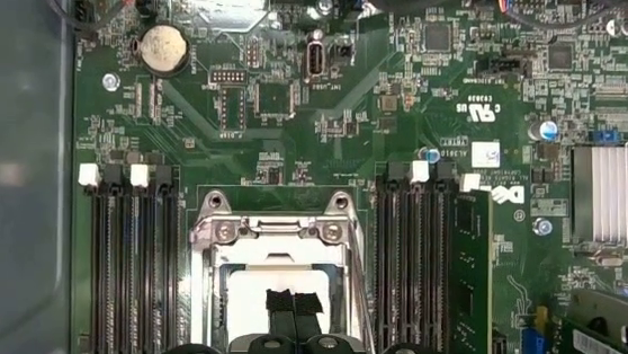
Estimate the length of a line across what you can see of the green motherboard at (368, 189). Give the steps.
Physical span ~ 22.8 cm
Edge pixels: (74, 189), (594, 189)
Apparent span = 594 - 74 = 520 px
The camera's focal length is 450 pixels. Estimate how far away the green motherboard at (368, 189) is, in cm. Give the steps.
Distance from the camera = focal length * physical span / apparent span = 450 * 22.8 / 520 = 19.7 cm
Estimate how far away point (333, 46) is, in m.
0.201
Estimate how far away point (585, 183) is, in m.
0.196
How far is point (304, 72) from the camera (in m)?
0.201
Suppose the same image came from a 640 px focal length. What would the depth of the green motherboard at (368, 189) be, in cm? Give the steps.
Distance from the camera = focal length * physical span / apparent span = 640 * 22.8 / 520 = 28.1 cm
